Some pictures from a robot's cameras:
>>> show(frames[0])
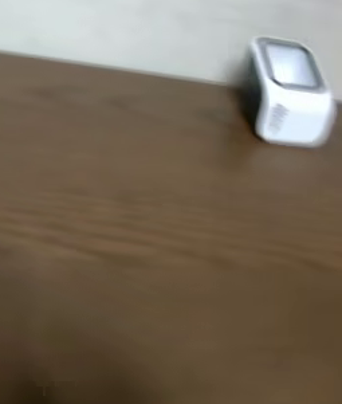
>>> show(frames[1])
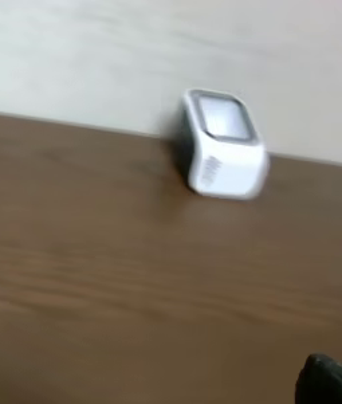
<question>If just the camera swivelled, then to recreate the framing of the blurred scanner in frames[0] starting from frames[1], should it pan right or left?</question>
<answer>Left.</answer>
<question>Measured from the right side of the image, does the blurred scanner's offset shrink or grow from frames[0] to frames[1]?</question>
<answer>Grow.</answer>
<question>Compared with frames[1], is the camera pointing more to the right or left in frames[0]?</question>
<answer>Left.</answer>
